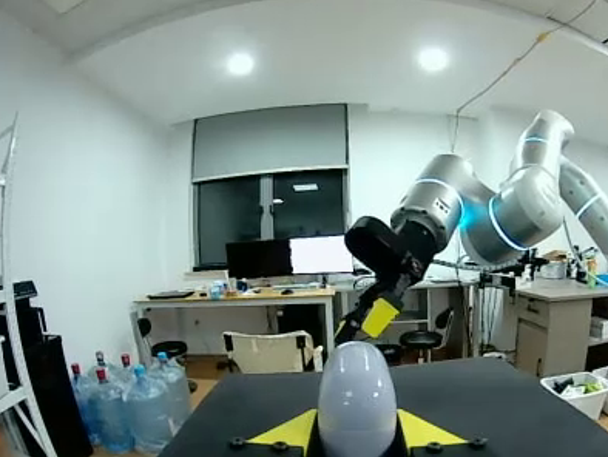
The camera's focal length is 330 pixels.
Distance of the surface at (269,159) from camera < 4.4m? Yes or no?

yes

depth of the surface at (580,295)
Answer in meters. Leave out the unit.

1.36

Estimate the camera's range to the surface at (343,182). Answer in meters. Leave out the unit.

3.13

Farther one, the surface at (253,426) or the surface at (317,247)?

surface at (317,247)

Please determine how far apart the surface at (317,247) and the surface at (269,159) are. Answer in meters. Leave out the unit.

1.07

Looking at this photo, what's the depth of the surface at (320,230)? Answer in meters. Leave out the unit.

3.12

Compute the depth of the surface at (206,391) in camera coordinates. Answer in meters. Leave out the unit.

2.20

